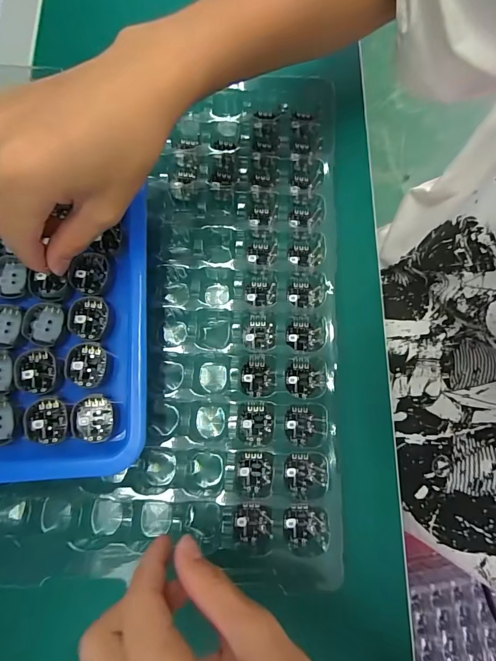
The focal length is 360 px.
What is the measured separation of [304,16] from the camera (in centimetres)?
22.5

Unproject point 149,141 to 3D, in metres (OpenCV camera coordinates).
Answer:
(-0.048, -0.092, 0.178)

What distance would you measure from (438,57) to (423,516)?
1.116 feet

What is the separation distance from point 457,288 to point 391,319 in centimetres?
6.8

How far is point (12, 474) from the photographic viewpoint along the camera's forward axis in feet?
0.668

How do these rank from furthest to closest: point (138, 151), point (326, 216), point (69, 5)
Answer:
1. point (69, 5)
2. point (326, 216)
3. point (138, 151)

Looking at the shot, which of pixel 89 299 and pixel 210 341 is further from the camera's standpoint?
pixel 210 341

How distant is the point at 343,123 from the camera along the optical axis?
0.315 meters

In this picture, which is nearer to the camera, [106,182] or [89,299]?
[106,182]

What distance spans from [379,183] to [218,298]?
107.2cm

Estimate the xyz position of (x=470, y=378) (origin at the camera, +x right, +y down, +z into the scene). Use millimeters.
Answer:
(169, 36, 276)

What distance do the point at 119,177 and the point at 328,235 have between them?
14.6cm

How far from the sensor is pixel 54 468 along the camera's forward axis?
0.205 m

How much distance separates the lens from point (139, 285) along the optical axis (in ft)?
0.850

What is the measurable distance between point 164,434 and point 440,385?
0.218 m

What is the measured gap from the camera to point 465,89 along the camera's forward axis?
0.944 feet

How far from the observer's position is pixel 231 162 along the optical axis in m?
0.298

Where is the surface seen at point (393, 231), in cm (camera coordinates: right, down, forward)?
(14.7, -10.0, 36.7)

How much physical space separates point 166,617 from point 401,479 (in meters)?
0.218

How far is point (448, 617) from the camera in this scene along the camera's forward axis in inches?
20.41

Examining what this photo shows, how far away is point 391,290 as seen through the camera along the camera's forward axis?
355 mm

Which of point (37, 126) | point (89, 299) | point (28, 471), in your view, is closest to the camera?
point (37, 126)

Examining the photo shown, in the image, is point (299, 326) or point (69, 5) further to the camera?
point (69, 5)
